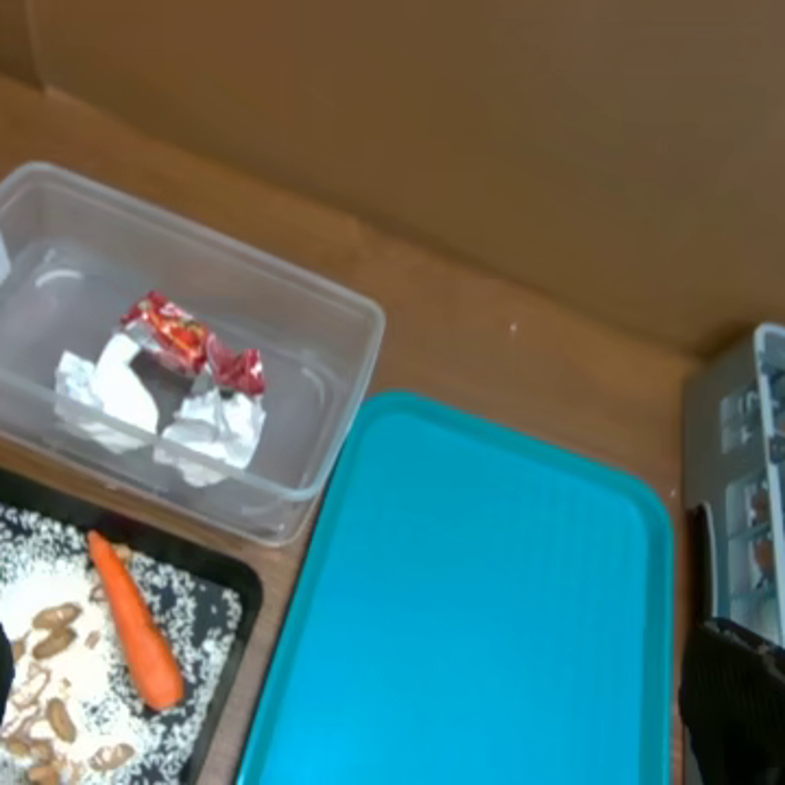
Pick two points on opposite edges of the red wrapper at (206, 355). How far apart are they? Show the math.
Real size ≈ 12.3 cm
Edges: (132, 312), (262, 388)
Size in the image = sqrt((262 - 132)^2 + (388 - 312)^2) = 151 px
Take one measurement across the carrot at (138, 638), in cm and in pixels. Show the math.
Real size ≈ 12.8 cm
Edges: (87, 536), (171, 704)
Size in the image = sqrt((171 - 87)^2 + (704 - 536)^2) = 188 px
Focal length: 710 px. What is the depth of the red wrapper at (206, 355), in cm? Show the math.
Depth = focal length * real size / size in the image = 710 * 12.3 / 151 = 57.8 cm
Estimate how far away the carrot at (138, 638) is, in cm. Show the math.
Depth = focal length * real size / size in the image = 710 * 12.8 / 188 = 48.3 cm
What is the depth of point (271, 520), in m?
0.518
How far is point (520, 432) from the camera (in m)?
0.666
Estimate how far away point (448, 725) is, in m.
0.512
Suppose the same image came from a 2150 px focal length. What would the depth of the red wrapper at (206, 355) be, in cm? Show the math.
Depth = focal length * real size / size in the image = 2150 * 12.3 / 151 = 175.1 cm
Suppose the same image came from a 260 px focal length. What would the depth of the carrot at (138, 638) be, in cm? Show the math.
Depth = focal length * real size / size in the image = 260 * 12.8 / 188 = 17.7 cm
